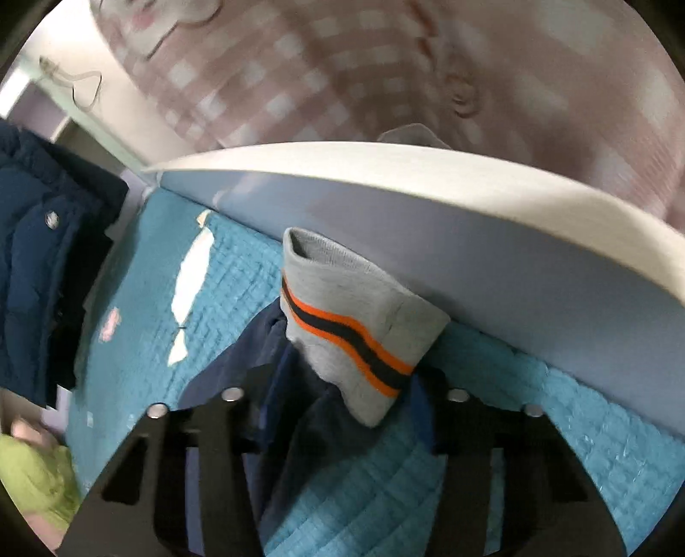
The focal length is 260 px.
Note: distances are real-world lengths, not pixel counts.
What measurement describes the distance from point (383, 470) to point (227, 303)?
0.173 m

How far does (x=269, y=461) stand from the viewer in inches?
3.77

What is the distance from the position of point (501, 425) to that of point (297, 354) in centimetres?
8.7

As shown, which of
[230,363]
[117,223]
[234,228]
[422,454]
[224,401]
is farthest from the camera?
[117,223]

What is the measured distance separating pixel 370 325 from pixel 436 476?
0.076 metres

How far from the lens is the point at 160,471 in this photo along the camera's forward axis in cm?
4.3

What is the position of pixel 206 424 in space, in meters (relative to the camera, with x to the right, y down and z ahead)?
(-0.040, 0.043, 0.062)

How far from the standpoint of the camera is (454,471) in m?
0.046

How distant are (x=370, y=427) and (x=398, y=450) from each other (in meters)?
0.017

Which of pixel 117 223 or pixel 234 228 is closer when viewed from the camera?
pixel 234 228

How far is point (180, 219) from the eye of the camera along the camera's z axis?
1.144 ft

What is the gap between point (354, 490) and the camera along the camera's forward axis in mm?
95

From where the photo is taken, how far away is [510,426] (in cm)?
6.0

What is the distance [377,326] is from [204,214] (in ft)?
0.964

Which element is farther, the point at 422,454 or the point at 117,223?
the point at 117,223

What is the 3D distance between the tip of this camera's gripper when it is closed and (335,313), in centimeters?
3.7

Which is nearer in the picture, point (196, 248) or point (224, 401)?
point (224, 401)

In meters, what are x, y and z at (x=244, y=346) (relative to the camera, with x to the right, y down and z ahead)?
(-0.058, 0.040, 0.147)

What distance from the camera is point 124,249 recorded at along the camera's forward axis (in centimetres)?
53.2

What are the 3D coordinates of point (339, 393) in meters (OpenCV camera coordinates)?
(-0.001, 0.050, 0.108)

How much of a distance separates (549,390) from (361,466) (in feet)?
0.308

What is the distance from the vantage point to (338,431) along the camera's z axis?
0.107 m

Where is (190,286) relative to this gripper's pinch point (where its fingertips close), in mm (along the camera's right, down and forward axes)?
(-163, -28, 121)

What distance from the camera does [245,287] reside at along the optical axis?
0.200m

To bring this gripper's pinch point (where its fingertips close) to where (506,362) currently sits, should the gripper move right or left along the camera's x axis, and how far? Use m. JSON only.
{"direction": "right", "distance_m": 0.075}

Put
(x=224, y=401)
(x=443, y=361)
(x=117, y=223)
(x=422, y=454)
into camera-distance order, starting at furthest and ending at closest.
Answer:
1. (x=117, y=223)
2. (x=443, y=361)
3. (x=422, y=454)
4. (x=224, y=401)

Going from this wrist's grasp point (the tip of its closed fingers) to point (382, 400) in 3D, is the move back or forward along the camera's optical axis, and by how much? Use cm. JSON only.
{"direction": "back", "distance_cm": 3.3}
